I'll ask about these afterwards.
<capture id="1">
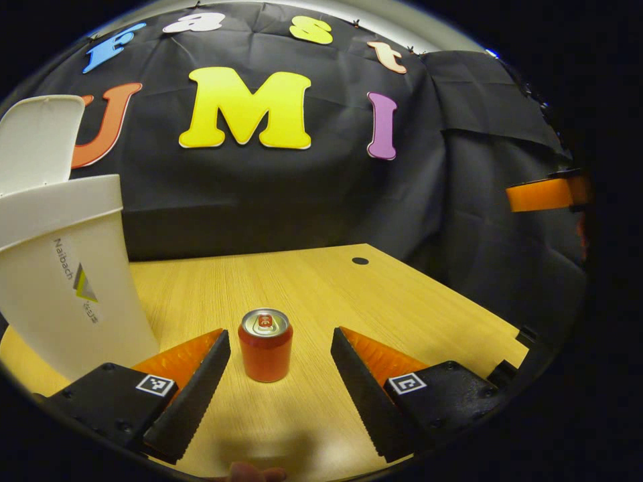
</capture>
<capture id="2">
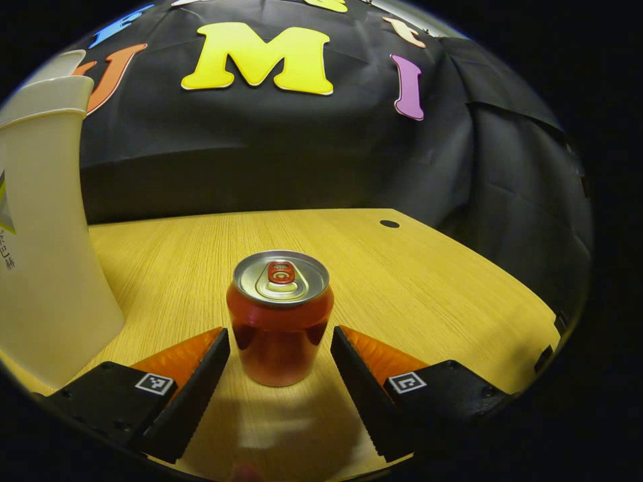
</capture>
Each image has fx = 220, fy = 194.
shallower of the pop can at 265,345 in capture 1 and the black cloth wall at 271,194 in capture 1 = The pop can.
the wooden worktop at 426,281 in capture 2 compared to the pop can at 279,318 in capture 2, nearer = The pop can.
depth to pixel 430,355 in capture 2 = 7 inches.
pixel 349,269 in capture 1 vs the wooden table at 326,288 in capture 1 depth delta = 4 inches.
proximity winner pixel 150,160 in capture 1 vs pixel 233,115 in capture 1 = Pixel 150,160 in capture 1.
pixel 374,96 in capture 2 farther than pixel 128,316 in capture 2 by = 12 inches.
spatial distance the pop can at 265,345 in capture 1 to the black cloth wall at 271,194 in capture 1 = 17 inches.
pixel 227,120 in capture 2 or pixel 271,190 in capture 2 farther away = Pixel 271,190 in capture 2.
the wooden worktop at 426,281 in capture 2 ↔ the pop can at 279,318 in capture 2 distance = 11 inches.
